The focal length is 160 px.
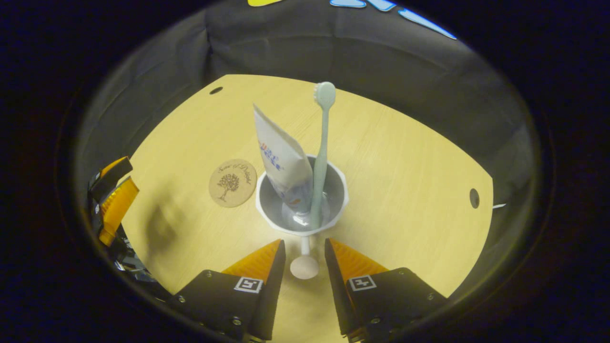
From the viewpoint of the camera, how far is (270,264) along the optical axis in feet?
0.32

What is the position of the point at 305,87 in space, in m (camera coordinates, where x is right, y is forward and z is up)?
(0.000, 0.374, 0.284)

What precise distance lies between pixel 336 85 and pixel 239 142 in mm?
361

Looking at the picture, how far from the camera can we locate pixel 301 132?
288mm

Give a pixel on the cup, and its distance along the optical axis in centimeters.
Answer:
(303, 222), 18.6 centimeters

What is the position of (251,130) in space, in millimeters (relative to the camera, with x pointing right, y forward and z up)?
(-114, 297, 108)

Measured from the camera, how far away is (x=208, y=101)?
14.99 inches

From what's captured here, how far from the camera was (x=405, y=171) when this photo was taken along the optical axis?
241 millimetres

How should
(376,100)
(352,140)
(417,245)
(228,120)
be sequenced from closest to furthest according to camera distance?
(417,245)
(352,140)
(228,120)
(376,100)

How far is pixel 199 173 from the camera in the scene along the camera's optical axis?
0.833 ft

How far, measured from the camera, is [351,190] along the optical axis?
0.23 meters

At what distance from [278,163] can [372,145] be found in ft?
0.79

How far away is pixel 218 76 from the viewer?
57.5 centimetres

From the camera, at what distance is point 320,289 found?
15.8 cm

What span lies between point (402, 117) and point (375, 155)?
0.18 meters

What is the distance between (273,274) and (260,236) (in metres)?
0.12

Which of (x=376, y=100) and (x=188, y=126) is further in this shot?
(x=376, y=100)

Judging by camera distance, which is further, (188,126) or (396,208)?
(188,126)
